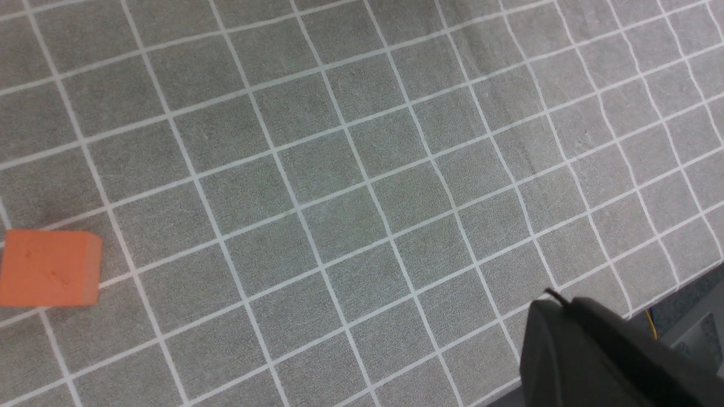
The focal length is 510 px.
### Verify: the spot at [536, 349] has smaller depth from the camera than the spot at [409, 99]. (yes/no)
Yes.

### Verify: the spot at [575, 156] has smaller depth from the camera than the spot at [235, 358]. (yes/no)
No.

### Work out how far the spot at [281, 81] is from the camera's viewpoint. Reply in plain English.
Roughly 32 centimetres from the viewpoint.

